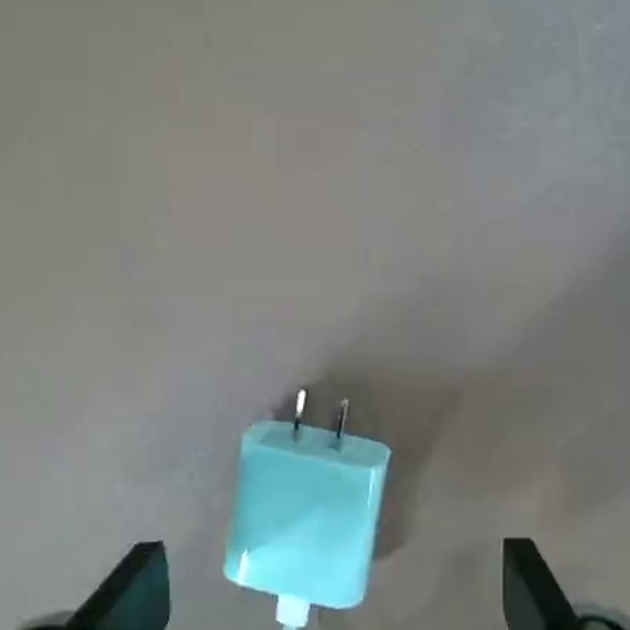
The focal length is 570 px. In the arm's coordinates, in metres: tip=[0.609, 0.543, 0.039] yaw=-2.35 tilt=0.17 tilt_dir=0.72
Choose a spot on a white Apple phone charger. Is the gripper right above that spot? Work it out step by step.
White Apple phone charger: at (305, 514)
Where the gripper would land: (341, 541)
Offset right in the image ≈ -0.010 m
Offset up in the image ≈ 0.007 m
Image right, in the arm's axes = (cos(yaw), sin(yaw)) = (cos(-2.35), sin(-2.35)) = (-0.703, -0.711)
Image up, in the arm's axes = (-sin(yaw), cos(yaw)) = (0.711, -0.703)
Move = offset right × image right + offset up × image up = -0.010 × (-0.703, -0.711) + 0.007 × (0.711, -0.703) = (0.012, 0.002) m
Goal = tip + move = (0.609, 0.543) + (0.012, 0.002) = (0.621, 0.545) m
Length of the move = √(0.012² + 0.002²) = 0.012 m
Lined up (within 0.02 m)? 0.012 < 0.02, so yes
